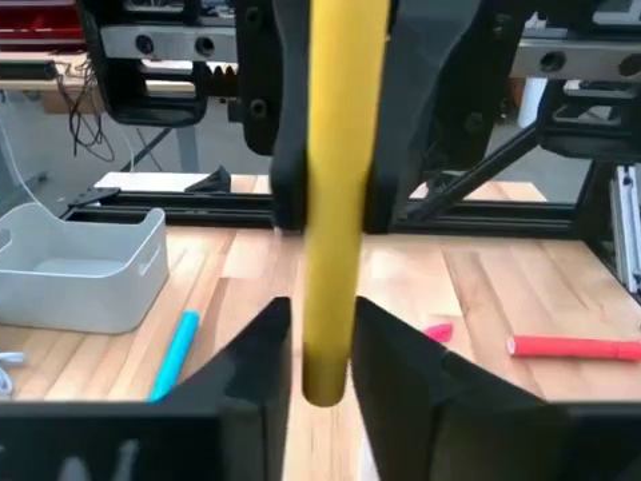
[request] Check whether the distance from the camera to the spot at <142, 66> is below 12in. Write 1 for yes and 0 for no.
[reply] 1
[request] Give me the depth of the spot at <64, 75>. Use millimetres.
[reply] about 1822mm
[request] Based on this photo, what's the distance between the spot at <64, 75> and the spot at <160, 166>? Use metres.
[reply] about 0.739m
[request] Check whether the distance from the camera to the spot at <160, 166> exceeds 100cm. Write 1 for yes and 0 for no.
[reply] 1
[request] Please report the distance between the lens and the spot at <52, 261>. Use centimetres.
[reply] about 53.8cm
